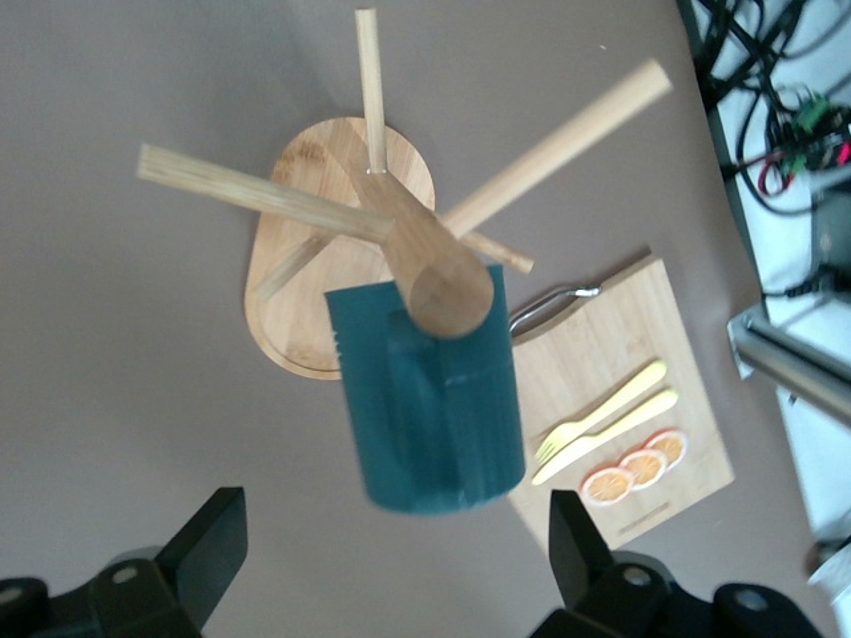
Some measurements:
(1) What's the approach distance from the fingertips to the cup at (428, 399)? Answer in centimeters.
Solution: Approximately 0.6 centimetres
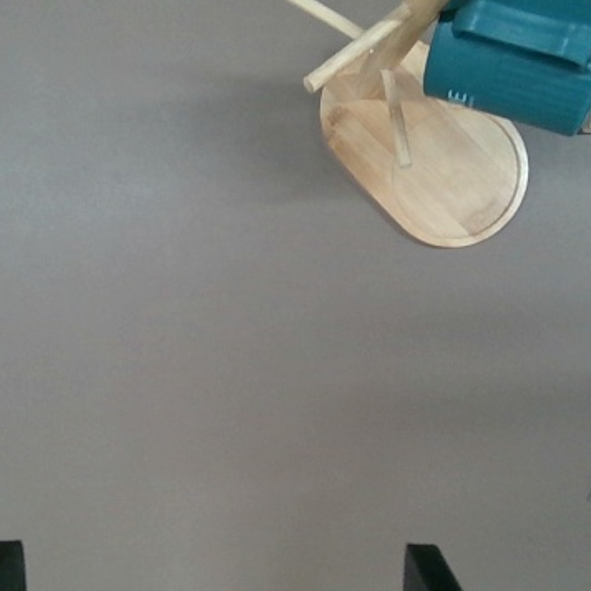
(2) What's the approach distance from the fingertips to the cup at (527, 50)? Answer in centimeters.
Solution: Approximately 20.9 centimetres
